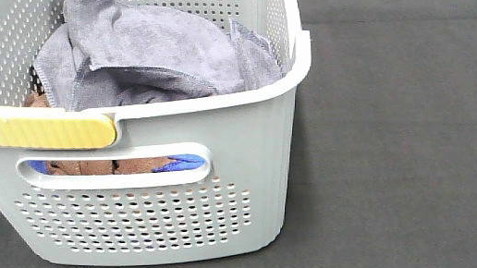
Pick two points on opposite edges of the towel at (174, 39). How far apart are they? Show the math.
Actual span: about 22.2 cm
Edges: (39, 53), (252, 32)
Span in pixels = sqrt((252 - 39)^2 + (53 - 32)^2) = 214 px
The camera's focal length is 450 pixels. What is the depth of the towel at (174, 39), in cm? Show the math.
Distance = focal length * actual span / span in pixels = 450 * 22.2 / 214 = 46.7 cm
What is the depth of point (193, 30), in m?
0.543
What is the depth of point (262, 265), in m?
0.416
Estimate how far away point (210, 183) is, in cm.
32.5
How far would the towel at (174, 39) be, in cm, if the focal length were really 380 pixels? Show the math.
Distance = focal length * actual span / span in pixels = 380 * 22.2 / 214 = 39.4 cm
